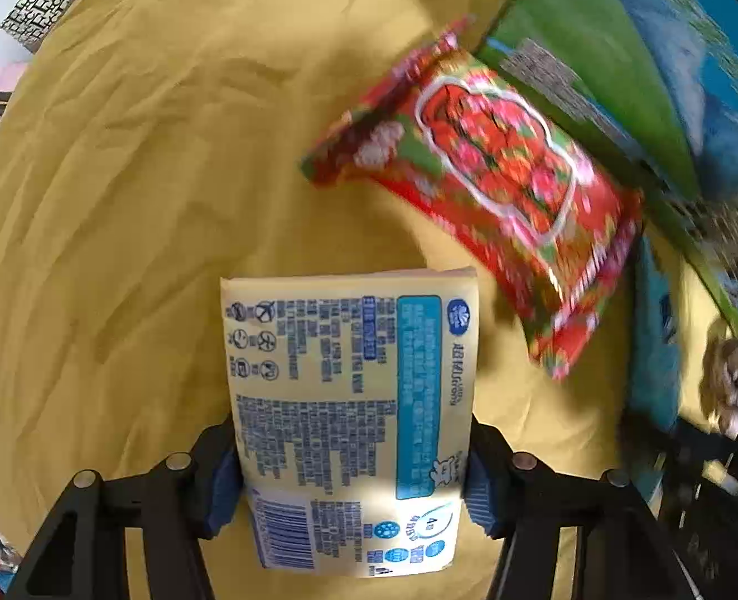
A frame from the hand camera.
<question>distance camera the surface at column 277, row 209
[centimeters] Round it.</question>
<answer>12 centimeters.</answer>
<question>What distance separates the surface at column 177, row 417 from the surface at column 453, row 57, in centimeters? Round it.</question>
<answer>18 centimeters.</answer>
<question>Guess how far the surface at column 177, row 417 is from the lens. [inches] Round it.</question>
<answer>4 inches.</answer>
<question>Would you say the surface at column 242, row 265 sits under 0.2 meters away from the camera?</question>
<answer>Yes.</answer>
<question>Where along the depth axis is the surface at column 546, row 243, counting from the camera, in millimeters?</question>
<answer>117 millimeters.</answer>
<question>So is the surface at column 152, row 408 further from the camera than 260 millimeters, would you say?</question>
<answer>No.</answer>
